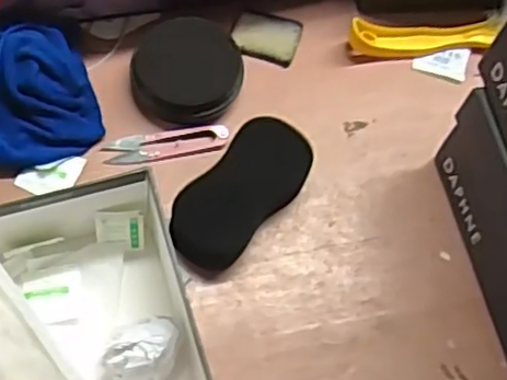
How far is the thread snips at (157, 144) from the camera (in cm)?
57.9
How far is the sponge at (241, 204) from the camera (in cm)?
54.8
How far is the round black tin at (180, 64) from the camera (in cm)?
58.1
